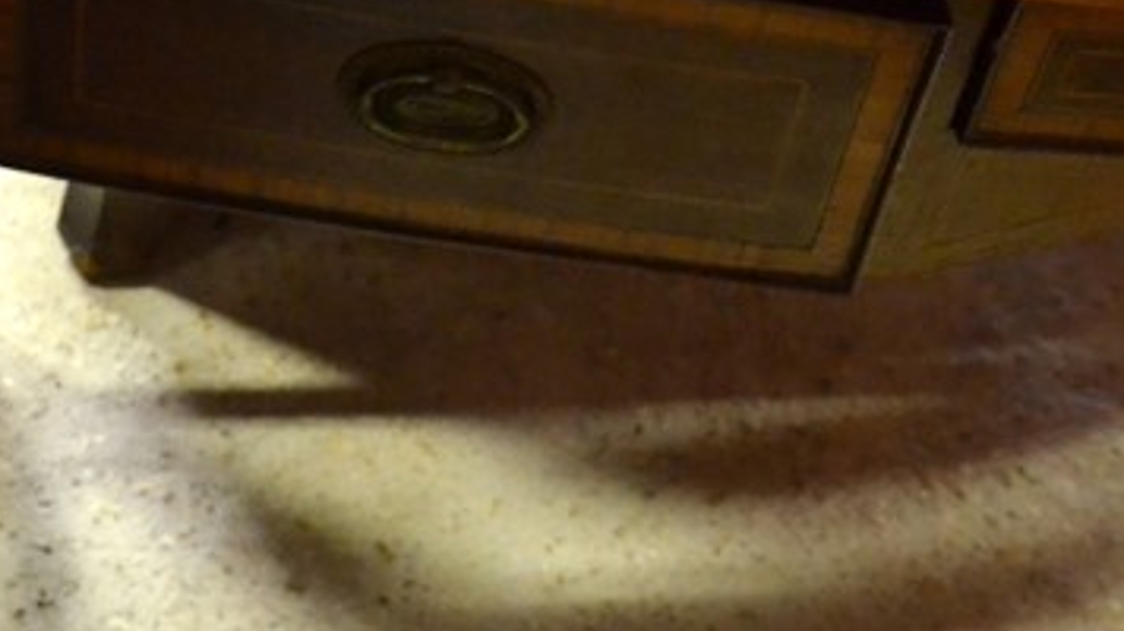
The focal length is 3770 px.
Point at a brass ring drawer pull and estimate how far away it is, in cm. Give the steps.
Location: (443, 96)
Endpoints: (342, 83), (544, 112)
Size in pixels = sqrt((544 - 342)**2 + (112 - 83)**2) = 204 px
Physical size ~ 7.5 cm
Depth = focal length * physical size / size in pixels = 3770 * 7.5 / 204 = 138.6 cm
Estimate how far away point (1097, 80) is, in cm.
143.4
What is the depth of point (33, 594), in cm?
198.9
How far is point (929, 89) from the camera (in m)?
1.41
